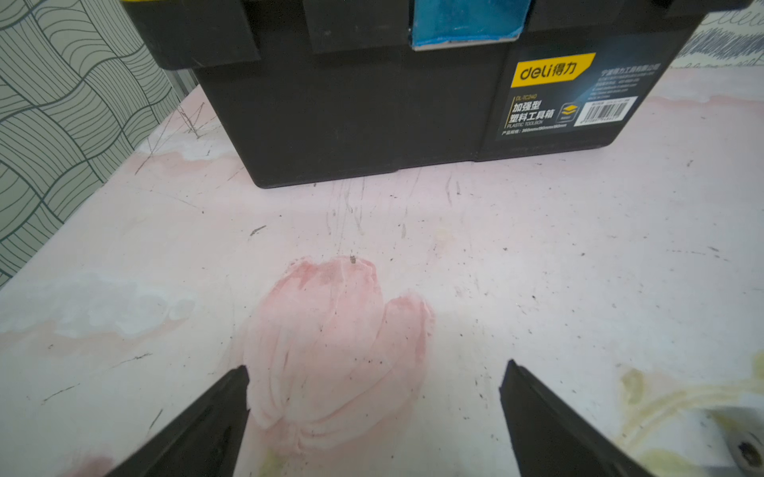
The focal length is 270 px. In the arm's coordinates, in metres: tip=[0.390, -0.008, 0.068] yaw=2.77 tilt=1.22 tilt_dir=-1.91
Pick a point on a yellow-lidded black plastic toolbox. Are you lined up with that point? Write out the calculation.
Yellow-lidded black plastic toolbox: at (372, 102)
Going straight down, the gripper lands at: (384, 416)
Gap right in the picture ≈ -0.001 m
Gap up in the picture ≈ 0.163 m
Picture right, in the arm's axes = (cos(yaw), sin(yaw)) = (cos(2.77), sin(2.77)) = (-0.932, 0.363)
Picture up, in the arm's axes = (-sin(yaw), cos(yaw)) = (-0.363, -0.932)
Move = gap right × picture right + gap up × picture up = -0.001 × (-0.932, 0.363) + 0.163 × (-0.363, -0.932) = (-0.058, -0.152) m
New position = tip + move = (0.390, -0.008) + (-0.058, -0.152) = (0.332, -0.160) m
Distance to move = √((-0.058)² + (-0.152)²) = 0.163 m
Lined up (within 0.02 m)? 0.163 ≥ 0.02, so no
